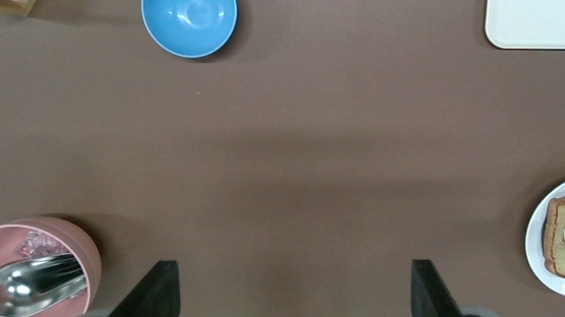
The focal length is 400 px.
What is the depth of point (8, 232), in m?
0.616
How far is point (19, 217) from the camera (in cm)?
66.0
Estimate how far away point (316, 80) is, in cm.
61.2
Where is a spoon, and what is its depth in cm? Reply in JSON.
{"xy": [32, 284], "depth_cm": 60.6}
